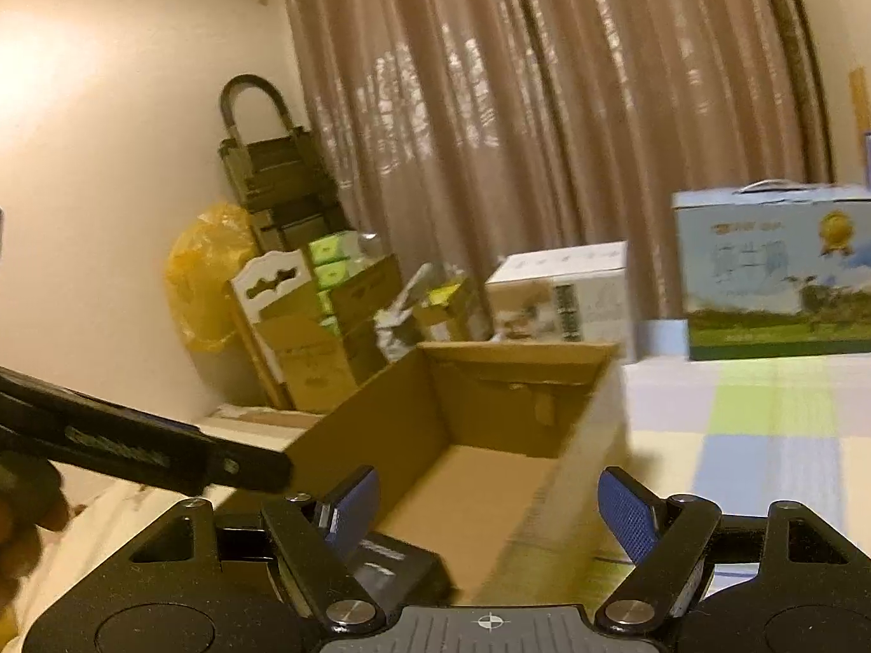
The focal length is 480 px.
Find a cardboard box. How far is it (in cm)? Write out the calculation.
Location: (570, 295)
Opposite edges: (492, 315), (630, 301)
Size in pixels = √((630 − 492)² + (315 − 301)²) = 139 px
Actual size ≈ 18.3 cm
Depth = focal length × actual size / size in pixels = 480 × 18.3 / 139 = 63.2 cm
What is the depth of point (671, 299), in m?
1.502
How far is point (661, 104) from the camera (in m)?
1.252
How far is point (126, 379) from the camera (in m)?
1.232
